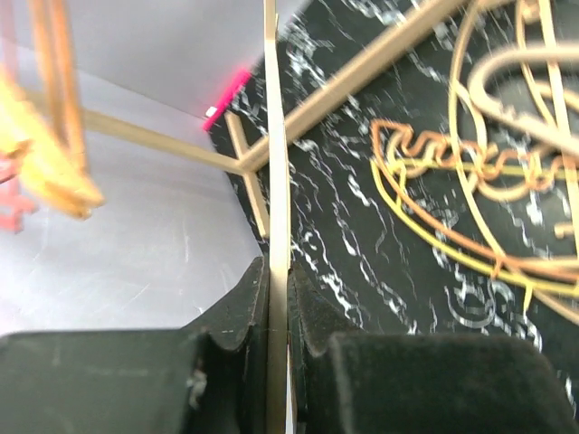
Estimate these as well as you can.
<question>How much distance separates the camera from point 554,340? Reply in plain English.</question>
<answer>Point 554,340 appears at a camera distance of 35.1 centimetres.</answer>
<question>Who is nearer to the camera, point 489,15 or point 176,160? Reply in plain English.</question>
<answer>Comparing point 489,15 and point 176,160, the smaller distance from the camera belongs to point 489,15.</answer>
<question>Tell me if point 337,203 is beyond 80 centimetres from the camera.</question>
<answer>nope</answer>
